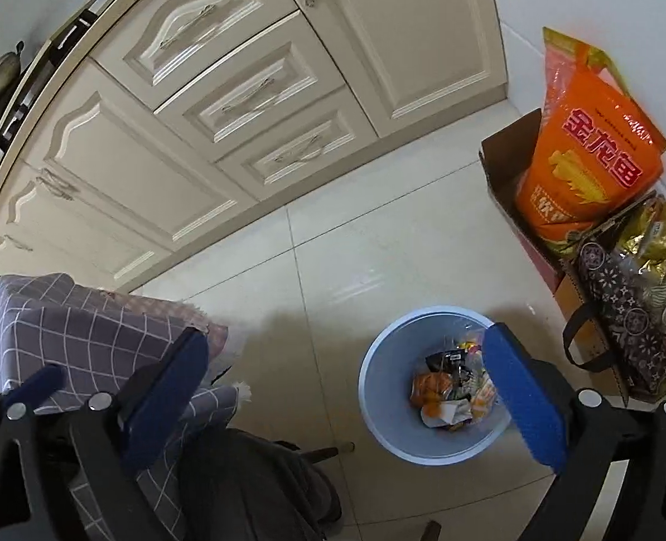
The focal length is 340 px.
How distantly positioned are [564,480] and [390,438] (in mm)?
498

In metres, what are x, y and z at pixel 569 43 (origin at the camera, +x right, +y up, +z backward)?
(0.374, 0.346, -0.356)

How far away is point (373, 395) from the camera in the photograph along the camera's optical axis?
537 millimetres

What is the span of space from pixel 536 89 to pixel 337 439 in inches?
38.25

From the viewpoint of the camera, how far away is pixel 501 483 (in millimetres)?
573

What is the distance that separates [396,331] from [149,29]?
2.401 ft

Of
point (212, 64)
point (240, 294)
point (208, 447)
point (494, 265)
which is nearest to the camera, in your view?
point (208, 447)

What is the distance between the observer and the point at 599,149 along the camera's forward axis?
16.11 inches

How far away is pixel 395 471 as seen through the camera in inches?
27.02

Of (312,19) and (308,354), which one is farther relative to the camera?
(308,354)

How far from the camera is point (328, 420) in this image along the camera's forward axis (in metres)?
0.797

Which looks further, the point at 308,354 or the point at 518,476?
the point at 308,354

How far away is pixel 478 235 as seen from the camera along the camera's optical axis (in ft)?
2.568

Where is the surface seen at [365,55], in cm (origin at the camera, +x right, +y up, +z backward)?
(6.9, 47.1, -65.1)

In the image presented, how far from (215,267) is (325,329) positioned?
0.491 meters

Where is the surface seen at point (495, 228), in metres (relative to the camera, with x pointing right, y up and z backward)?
(0.394, 0.096, -0.769)

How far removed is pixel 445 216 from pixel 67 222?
3.804 feet

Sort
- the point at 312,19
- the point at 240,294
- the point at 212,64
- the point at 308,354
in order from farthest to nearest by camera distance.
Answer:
the point at 240,294, the point at 308,354, the point at 212,64, the point at 312,19

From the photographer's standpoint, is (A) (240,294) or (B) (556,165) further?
(A) (240,294)

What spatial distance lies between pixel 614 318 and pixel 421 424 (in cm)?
41.3

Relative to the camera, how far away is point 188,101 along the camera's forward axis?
25.91 inches

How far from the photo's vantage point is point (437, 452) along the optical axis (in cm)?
46.4

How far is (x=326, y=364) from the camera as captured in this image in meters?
0.850
